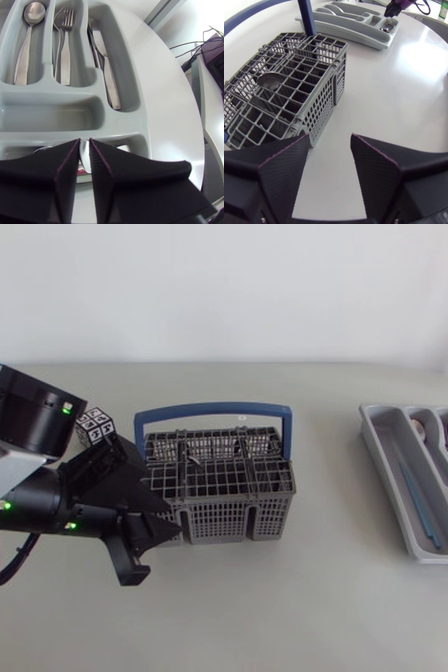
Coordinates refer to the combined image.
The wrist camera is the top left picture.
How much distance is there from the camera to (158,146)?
254 mm

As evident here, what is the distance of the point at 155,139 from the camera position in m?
0.256

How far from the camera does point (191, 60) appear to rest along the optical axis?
2.728 feet

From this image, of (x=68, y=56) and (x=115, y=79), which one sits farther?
(x=115, y=79)

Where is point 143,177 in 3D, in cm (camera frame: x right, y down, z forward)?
(1.0, 2.0, 4.0)

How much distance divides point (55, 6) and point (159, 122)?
31.9 centimetres

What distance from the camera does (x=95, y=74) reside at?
17.4 centimetres

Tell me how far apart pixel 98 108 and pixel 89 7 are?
23.8cm

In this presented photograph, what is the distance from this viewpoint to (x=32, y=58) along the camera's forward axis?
17.9cm

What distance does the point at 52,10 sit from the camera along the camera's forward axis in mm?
183

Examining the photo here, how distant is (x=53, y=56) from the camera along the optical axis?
0.197m

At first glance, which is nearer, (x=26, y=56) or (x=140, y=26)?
(x=26, y=56)

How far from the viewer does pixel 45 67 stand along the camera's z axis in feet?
0.465

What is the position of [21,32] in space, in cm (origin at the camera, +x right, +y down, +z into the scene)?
(-15.2, -14.1, 18.3)

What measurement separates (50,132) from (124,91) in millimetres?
133

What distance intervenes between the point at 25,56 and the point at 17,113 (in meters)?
0.094

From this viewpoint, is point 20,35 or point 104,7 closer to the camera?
point 20,35
